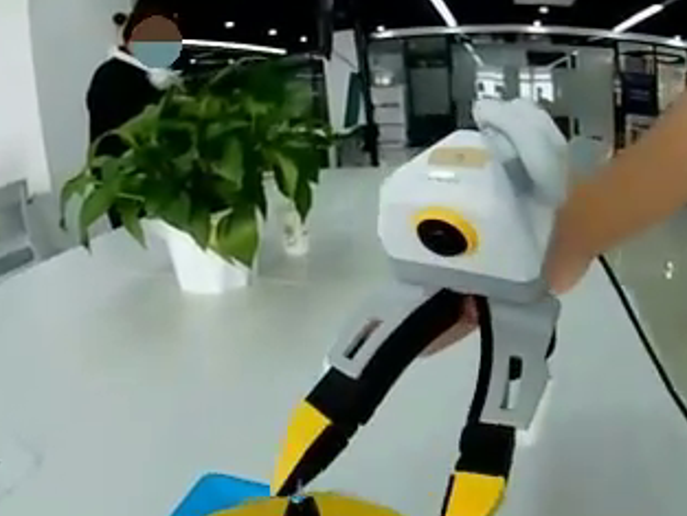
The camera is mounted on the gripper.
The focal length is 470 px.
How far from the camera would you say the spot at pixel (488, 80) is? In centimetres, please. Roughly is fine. The spot at pixel (488, 80) sits about 553 centimetres away.
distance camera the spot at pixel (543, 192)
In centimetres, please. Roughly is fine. Looks like 18 centimetres.
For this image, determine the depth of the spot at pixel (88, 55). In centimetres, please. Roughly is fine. Around 277 centimetres.
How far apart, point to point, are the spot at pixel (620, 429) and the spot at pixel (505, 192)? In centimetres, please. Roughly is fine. About 29 centimetres apart.
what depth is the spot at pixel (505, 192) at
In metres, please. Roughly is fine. The spot at pixel (505, 192) sits about 0.17 metres away.
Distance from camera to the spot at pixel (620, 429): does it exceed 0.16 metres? yes
